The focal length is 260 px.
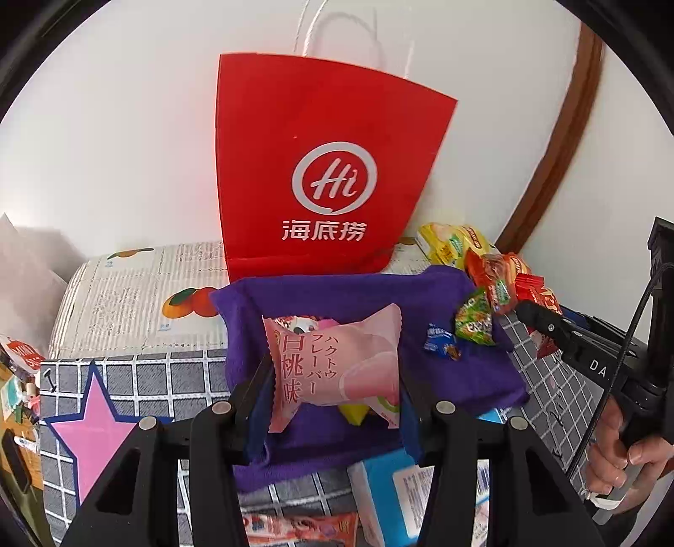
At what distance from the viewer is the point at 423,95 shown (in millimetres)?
179

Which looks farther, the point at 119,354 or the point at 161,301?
the point at 161,301

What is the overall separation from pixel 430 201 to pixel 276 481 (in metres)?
0.502

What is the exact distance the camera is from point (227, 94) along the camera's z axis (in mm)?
143

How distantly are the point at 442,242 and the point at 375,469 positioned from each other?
37.0cm

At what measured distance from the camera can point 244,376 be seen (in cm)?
21.3

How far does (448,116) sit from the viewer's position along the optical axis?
20.1 centimetres

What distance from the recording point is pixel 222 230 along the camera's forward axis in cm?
25.1

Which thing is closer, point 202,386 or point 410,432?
point 410,432

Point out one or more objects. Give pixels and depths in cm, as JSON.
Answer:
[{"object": "purple cloth", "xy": [337, 294], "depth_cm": 31.7}, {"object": "pink peach packet", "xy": [332, 370], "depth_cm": 9.8}]

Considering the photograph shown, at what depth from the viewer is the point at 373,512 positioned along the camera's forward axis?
0.141 m

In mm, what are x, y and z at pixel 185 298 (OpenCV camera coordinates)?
(-188, 8, 293)

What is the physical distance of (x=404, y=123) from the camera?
0.657 feet

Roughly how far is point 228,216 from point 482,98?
445mm

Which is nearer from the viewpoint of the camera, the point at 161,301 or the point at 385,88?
the point at 385,88

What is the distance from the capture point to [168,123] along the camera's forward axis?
0.714 feet

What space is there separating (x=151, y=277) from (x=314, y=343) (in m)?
0.317

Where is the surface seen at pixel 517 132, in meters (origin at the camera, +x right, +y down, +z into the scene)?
(0.389, -0.336, 0.359)
